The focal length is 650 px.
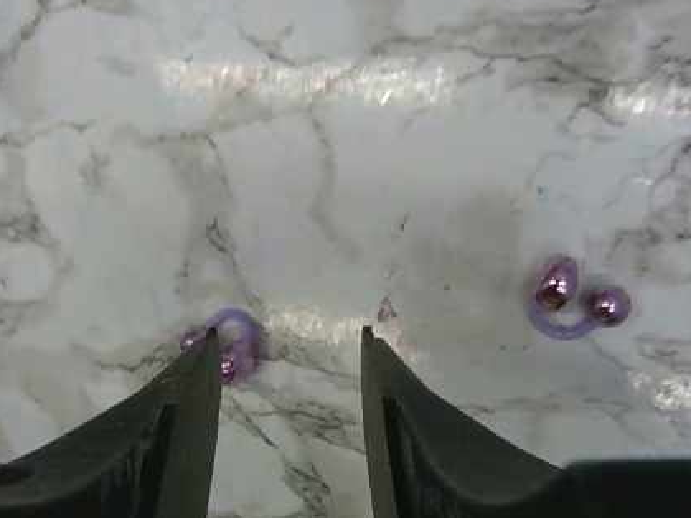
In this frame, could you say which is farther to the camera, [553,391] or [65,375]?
[65,375]

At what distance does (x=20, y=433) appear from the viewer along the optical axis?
0.283 m

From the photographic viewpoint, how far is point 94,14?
9.72 inches

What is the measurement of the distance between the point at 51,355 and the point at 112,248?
2.31 inches

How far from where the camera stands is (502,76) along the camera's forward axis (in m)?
0.205

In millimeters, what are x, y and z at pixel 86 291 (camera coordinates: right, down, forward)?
(-107, 13, 263)

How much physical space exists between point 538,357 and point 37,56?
224mm

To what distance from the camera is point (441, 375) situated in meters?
0.222

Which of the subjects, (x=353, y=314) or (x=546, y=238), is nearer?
(x=546, y=238)

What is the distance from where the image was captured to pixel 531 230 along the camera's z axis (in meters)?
0.207

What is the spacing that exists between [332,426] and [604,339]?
0.098 m

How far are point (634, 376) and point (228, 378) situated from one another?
0.137 m

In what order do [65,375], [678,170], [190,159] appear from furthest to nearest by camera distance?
[65,375]
[190,159]
[678,170]

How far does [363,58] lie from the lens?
0.218 m

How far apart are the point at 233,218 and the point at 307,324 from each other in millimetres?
48

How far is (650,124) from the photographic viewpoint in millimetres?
194

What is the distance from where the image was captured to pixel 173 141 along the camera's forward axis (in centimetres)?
24.3

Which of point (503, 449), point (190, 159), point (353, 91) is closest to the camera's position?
point (503, 449)

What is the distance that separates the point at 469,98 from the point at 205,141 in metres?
0.096

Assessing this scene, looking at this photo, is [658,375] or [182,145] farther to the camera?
[182,145]

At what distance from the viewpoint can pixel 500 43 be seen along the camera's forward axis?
0.204 m

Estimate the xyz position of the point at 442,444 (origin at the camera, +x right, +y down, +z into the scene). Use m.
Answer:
(0.013, 0.024, 0.084)

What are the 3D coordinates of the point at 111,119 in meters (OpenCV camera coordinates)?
(-0.092, -0.055, 0.250)
